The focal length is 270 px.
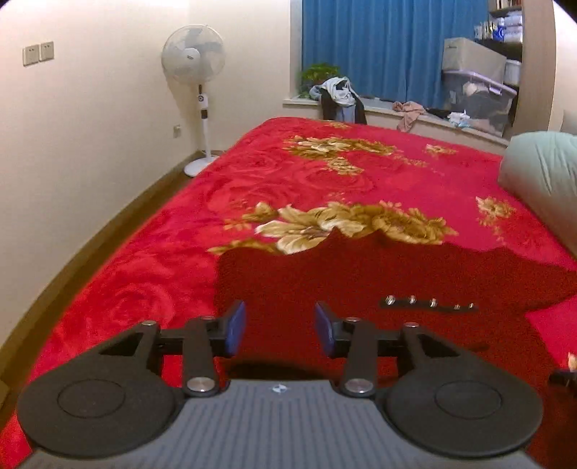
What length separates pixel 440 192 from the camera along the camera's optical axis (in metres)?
0.689

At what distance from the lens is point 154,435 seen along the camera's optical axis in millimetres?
39

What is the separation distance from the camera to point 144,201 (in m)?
1.549

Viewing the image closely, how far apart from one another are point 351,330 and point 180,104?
204.8 cm

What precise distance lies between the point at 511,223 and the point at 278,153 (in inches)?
31.29

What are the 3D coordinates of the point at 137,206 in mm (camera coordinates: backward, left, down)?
(-1491, 897, -222)

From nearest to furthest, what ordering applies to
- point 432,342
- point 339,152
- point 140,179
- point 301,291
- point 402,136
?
point 432,342 → point 301,291 → point 339,152 → point 402,136 → point 140,179

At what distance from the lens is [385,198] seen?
0.635m

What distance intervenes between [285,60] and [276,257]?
1.744 metres

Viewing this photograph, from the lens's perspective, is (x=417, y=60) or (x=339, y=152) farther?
(x=417, y=60)

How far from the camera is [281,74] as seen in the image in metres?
1.642

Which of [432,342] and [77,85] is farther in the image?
[77,85]

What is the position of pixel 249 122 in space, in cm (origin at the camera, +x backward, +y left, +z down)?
(-186.3, 24.8, -89.7)

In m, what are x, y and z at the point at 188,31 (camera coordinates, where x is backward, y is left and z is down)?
(-1.235, 0.591, -1.333)

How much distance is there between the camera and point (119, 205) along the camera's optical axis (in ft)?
4.406

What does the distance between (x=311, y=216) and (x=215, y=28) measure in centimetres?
178.4

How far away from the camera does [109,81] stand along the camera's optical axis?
3.323 feet

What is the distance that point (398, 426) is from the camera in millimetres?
44

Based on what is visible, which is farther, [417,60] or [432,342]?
[417,60]

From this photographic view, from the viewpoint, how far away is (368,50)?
1874 mm

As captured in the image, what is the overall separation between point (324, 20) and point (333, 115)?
1.133 m

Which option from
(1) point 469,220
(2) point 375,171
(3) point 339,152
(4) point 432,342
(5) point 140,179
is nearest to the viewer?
(4) point 432,342

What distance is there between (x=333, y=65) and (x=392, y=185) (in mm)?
1979
